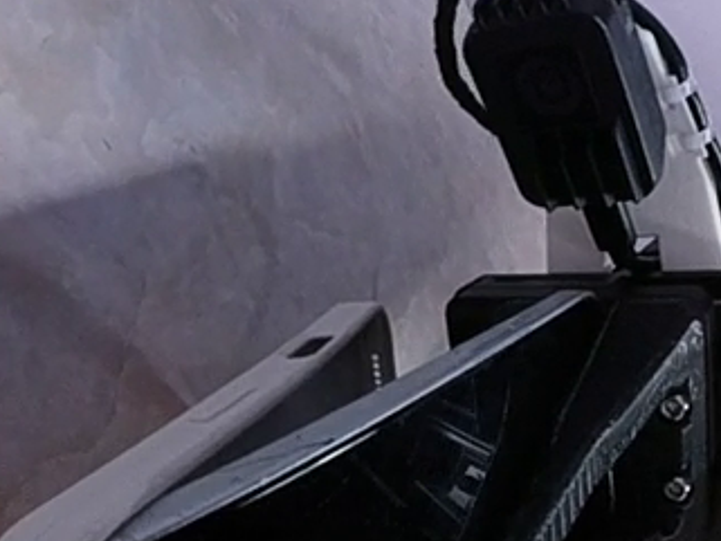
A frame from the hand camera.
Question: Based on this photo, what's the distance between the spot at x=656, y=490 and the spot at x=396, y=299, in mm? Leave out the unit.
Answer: 170

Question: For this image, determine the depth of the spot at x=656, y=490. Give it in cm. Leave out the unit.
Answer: 17.0

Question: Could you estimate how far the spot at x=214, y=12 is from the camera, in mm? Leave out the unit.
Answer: 266

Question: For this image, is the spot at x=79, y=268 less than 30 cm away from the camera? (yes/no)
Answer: Yes.

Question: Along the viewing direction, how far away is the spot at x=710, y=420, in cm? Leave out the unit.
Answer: 17.6

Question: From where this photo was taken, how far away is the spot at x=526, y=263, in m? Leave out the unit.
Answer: 0.522

